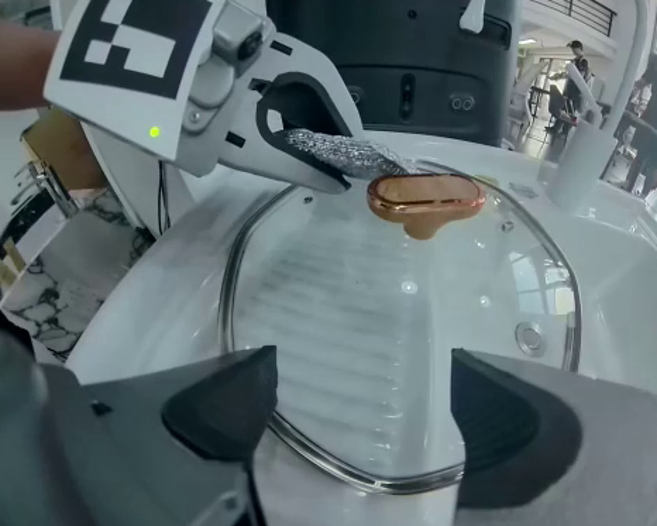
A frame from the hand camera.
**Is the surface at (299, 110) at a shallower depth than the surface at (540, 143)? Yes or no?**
yes

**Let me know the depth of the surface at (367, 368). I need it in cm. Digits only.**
14.1

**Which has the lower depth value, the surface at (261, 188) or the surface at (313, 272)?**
surface at (313, 272)

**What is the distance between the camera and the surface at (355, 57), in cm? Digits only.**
28.2

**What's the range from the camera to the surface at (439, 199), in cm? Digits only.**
10.3

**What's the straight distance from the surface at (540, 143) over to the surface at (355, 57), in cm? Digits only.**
346.7

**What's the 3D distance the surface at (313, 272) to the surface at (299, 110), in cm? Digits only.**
14.2

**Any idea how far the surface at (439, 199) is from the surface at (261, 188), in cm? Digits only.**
22.4

